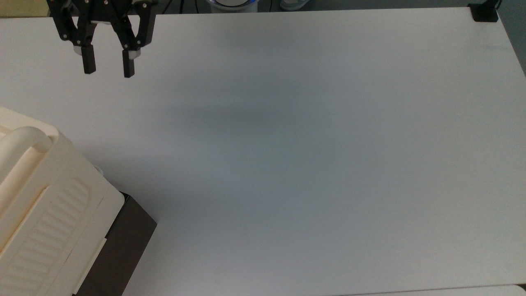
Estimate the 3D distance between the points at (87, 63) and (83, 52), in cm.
1.7
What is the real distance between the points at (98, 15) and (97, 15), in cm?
0.1
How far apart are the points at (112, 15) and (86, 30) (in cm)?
4.7
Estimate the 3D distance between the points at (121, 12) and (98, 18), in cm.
3.2
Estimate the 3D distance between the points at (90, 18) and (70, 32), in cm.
3.8
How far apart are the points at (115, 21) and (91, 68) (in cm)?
8.7
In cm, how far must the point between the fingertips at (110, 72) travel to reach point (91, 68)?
2.6
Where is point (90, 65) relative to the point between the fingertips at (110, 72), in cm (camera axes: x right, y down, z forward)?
-2.6, -1.0, -0.6
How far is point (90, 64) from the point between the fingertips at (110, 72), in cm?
2.9
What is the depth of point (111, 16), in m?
0.474
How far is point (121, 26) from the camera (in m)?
0.479
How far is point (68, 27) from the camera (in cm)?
50.8
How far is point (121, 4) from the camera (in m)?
0.473
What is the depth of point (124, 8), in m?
0.476
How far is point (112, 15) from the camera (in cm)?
47.4
